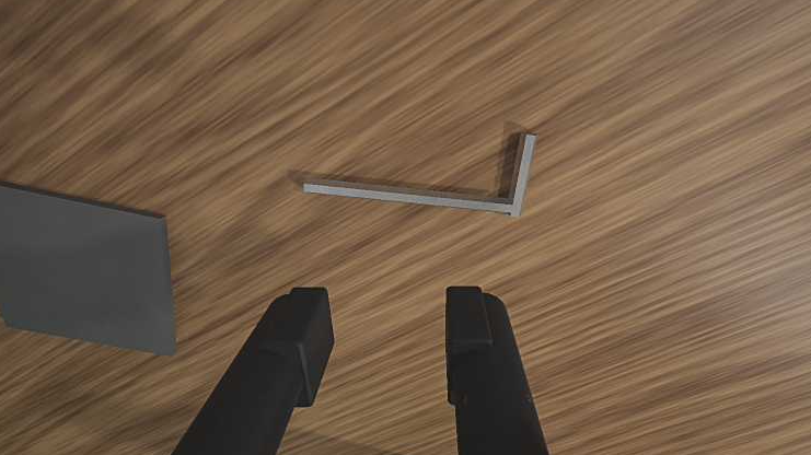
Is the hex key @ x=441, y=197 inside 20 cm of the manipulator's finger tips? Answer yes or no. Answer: Yes
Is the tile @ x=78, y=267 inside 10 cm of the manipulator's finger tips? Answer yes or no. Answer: No
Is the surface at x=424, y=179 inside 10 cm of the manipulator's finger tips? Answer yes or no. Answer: Yes
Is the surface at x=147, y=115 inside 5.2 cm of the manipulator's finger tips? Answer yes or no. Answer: No
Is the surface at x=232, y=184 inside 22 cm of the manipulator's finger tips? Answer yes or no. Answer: Yes
